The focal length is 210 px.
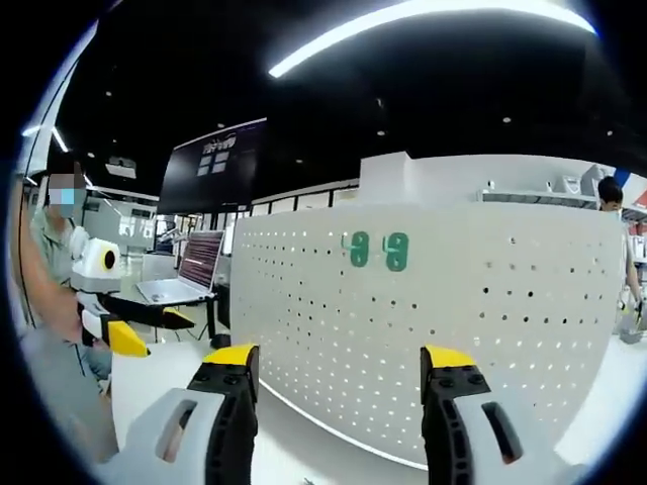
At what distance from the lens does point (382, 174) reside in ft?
9.300

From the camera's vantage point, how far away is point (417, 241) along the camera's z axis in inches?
8.87

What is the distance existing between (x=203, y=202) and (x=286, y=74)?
1.577 meters

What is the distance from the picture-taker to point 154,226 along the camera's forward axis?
3.360 meters

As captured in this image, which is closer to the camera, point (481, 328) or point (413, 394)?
point (481, 328)

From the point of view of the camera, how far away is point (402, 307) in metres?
0.229

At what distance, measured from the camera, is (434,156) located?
258.9cm

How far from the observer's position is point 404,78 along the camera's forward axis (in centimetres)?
163.2

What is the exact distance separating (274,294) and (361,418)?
10.24 inches

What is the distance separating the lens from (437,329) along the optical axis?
0.660 feet

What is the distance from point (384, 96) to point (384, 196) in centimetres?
133.1

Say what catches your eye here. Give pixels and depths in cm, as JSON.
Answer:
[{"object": "laptop", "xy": [187, 278], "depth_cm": 75.6}]

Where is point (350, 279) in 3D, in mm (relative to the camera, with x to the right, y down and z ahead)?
(18, 41, 276)

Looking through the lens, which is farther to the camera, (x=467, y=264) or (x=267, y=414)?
(x=267, y=414)

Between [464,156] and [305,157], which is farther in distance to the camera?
[305,157]

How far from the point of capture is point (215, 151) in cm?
67.5

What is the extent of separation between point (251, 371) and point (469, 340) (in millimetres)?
207

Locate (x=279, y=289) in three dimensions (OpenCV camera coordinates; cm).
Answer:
(-10.0, 7.3, 36.4)
